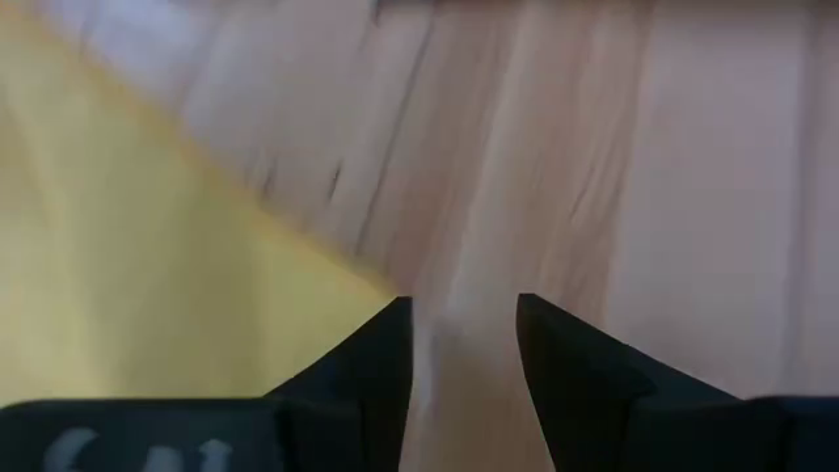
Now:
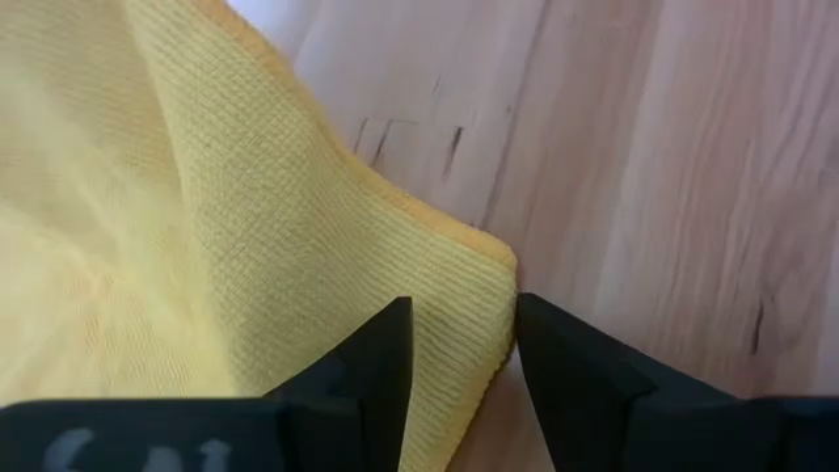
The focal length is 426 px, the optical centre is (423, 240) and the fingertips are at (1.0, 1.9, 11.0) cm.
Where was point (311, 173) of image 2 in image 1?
[201, 209]
